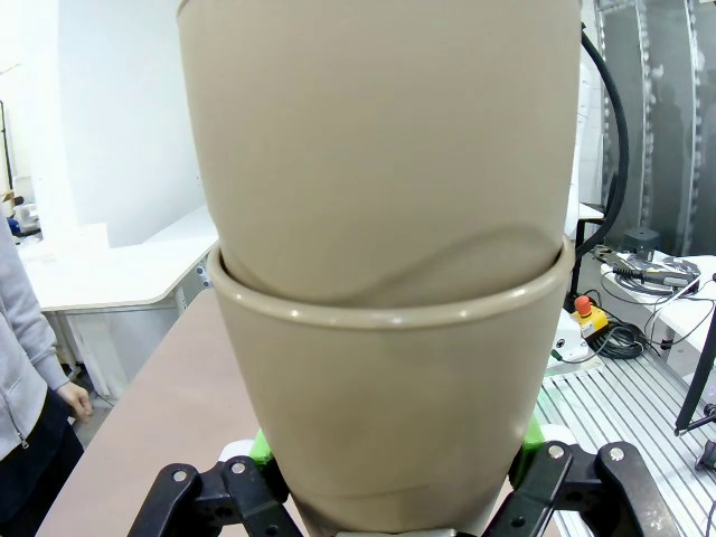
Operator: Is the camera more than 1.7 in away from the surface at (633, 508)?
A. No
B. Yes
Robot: B.
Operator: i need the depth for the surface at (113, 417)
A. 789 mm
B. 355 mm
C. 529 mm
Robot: C.
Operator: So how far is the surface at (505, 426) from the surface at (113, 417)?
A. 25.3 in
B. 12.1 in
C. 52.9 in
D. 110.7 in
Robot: A.
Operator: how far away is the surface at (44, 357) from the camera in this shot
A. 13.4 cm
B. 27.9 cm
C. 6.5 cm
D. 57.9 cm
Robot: D.
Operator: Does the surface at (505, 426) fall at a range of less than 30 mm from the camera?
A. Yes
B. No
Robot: B.
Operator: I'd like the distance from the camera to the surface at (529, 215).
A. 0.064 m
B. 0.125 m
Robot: A.
